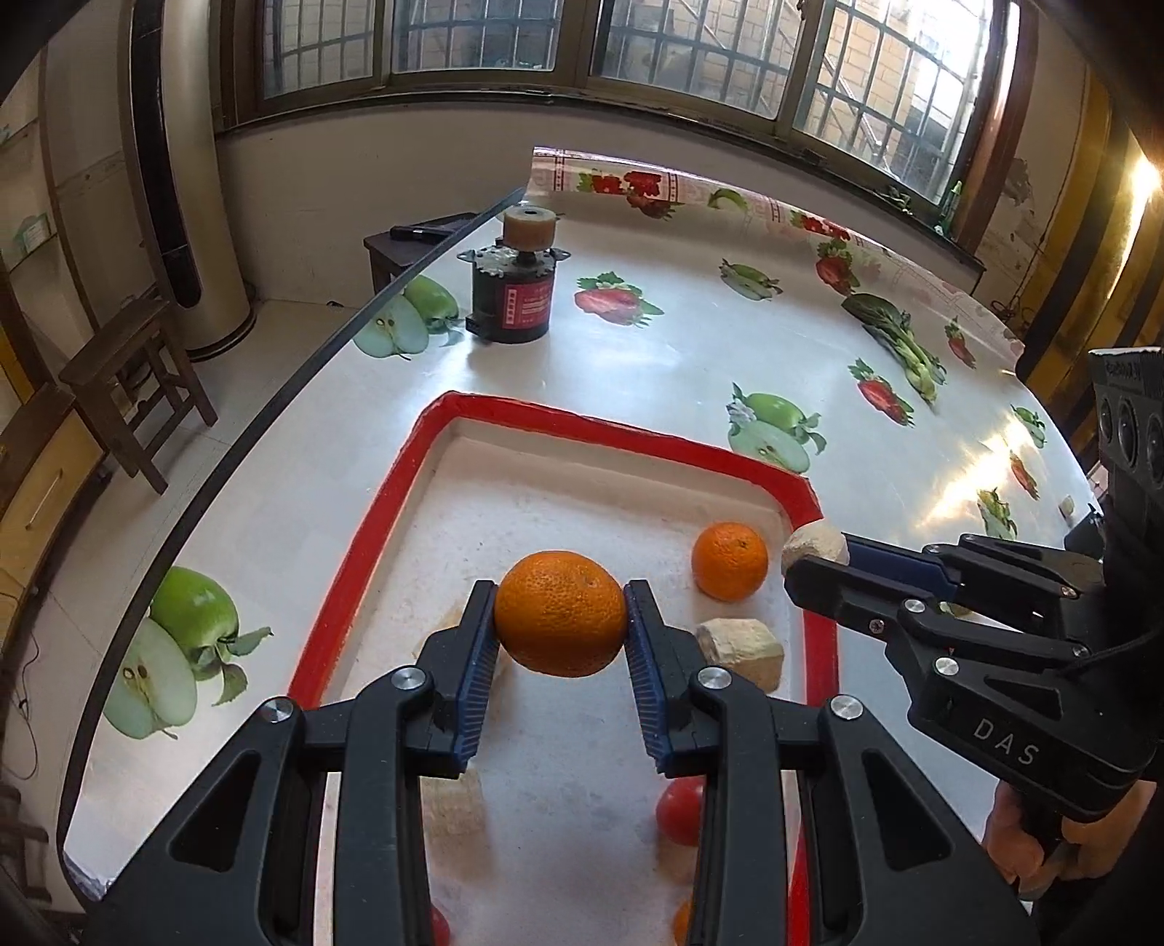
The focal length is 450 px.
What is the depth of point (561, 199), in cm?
47.0
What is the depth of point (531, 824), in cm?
13.1
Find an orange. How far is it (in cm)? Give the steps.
Position in the image: (559, 609)
Endpoints: (494, 613), (626, 613)
Apparent size = 626 − 494 = 132 px
True size ≈ 3.3 cm
Depth = focal length × true size / apparent size = 450 × 3.3 / 132 = 11.2 cm
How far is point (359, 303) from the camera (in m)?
1.61
